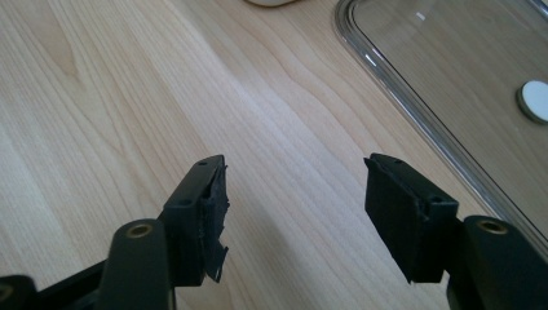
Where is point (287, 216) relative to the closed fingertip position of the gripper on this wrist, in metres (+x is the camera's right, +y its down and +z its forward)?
(-0.001, 0.027, 0.039)

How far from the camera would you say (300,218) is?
152 millimetres

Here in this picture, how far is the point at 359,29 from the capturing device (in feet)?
0.672

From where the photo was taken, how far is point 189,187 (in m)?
0.078

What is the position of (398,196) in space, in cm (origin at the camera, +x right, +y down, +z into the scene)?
(3.5, 1.2, 7.9)

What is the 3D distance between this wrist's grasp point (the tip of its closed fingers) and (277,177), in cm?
4.6

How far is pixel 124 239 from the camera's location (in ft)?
0.206

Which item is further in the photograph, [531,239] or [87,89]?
[531,239]

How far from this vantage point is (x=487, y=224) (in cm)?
6.6

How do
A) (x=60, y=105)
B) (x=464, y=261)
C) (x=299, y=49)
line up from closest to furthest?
1. (x=464, y=261)
2. (x=60, y=105)
3. (x=299, y=49)

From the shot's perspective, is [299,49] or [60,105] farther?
[299,49]

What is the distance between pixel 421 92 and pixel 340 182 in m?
0.096

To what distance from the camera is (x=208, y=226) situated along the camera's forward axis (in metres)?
0.078

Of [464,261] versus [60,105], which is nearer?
[464,261]

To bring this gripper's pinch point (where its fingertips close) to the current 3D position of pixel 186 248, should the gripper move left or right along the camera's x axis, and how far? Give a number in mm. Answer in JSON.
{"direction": "left", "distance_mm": 31}

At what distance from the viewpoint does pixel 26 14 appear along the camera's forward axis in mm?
159

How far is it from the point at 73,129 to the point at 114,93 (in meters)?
0.028

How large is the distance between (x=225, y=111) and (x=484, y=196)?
173 mm

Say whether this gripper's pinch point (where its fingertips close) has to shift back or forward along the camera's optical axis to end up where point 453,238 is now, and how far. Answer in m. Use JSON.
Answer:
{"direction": "back", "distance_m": 0.042}

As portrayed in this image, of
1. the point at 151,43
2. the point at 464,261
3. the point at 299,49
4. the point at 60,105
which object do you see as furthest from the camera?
the point at 299,49

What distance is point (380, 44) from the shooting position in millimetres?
205

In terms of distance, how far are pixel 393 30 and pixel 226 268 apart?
0.667 ft

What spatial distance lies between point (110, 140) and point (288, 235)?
10.6 centimetres

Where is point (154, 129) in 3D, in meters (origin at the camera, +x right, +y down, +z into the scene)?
(-0.065, -0.014, 0.152)

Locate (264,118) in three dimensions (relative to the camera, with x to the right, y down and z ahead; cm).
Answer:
(-0.5, -2.2, 16.8)

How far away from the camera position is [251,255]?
0.141 meters
